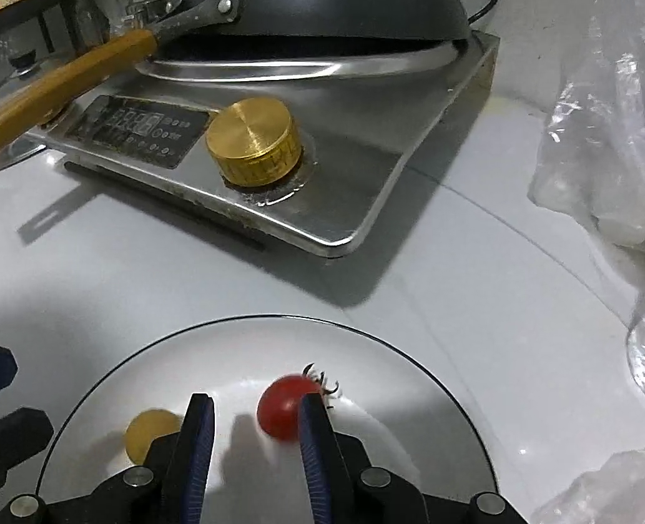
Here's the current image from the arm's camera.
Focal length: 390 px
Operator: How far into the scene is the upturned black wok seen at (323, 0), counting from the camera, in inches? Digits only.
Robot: 9.2
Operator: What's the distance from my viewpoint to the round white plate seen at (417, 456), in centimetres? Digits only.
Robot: 13.5
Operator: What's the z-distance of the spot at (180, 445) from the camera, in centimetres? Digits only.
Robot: 8.3
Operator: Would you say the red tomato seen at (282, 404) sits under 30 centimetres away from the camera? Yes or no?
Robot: Yes.
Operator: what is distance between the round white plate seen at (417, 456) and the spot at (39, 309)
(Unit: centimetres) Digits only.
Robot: 23.5
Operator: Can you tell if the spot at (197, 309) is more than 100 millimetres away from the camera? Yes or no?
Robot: Yes.
